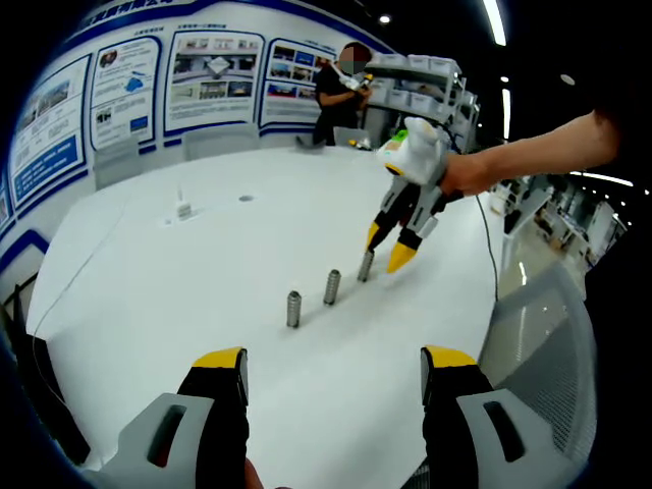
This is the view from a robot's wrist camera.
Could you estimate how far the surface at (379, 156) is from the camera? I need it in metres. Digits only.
0.246

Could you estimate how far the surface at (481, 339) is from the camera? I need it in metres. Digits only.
0.259

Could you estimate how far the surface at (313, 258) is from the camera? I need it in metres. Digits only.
0.367

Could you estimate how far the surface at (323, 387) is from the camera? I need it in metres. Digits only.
0.194

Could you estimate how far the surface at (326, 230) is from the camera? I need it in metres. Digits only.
0.446

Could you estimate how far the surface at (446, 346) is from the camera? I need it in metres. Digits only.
0.249

